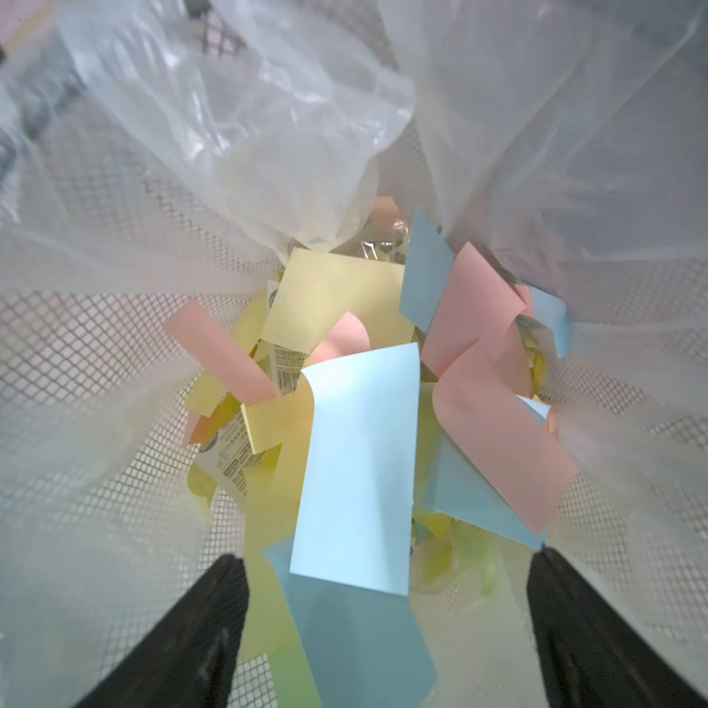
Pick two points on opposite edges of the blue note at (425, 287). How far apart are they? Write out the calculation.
Real span ≈ 5.0 cm
Opposite edges: (419, 328), (434, 228)
Span in pixels = sqrt((434 - 419)^2 + (328 - 228)^2) = 101 px
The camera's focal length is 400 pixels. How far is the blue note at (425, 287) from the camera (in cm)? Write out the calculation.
Distance from the camera = focal length * real span / span in pixels = 400 * 5.0 / 101 = 19.8 cm
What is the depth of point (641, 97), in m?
0.085
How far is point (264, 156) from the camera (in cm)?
9.4
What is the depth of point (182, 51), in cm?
7.7
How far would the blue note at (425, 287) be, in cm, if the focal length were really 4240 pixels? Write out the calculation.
Distance from the camera = focal length * real span / span in pixels = 4240 * 5.0 / 101 = 209.9 cm
